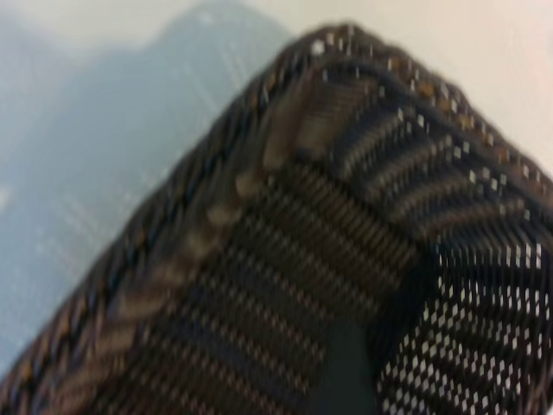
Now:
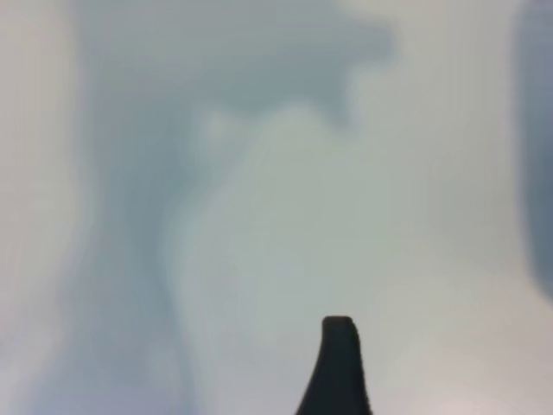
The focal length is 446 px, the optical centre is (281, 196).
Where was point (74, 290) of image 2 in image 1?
out of view
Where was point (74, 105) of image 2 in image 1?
out of view
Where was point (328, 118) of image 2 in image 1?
out of view
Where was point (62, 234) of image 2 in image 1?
out of view
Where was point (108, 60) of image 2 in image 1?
out of view
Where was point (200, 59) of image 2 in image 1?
out of view
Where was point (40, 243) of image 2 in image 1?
out of view
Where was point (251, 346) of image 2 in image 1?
out of view
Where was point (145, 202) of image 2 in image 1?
out of view
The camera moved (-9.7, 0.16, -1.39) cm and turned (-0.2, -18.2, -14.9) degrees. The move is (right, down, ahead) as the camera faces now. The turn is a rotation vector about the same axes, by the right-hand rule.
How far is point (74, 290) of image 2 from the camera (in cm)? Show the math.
Match in image 1: out of view, so can't triangulate
Depth by eye ~ 29.7 cm
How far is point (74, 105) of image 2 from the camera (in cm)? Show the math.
Match in image 1: out of view, so can't triangulate
Depth by eye ~ 28.8 cm
